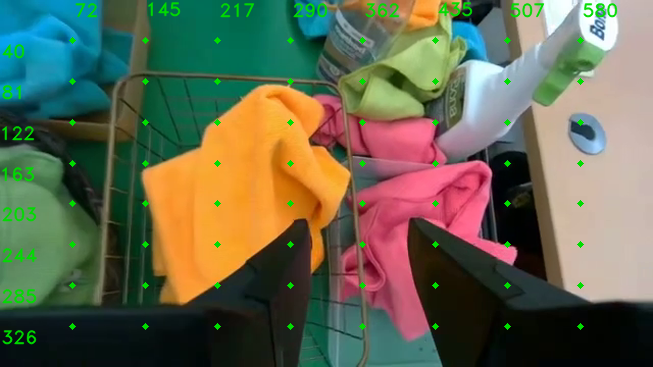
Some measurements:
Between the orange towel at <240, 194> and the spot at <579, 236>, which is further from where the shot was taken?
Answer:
the spot at <579, 236>
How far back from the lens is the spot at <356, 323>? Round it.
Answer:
38cm
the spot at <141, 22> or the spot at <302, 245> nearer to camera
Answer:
the spot at <302, 245>
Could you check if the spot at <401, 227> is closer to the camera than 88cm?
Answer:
yes
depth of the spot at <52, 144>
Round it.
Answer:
29cm
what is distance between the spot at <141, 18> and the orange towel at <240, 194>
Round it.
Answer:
27cm
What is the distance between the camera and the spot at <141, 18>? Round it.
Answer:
40cm
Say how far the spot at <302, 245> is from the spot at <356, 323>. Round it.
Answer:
33cm
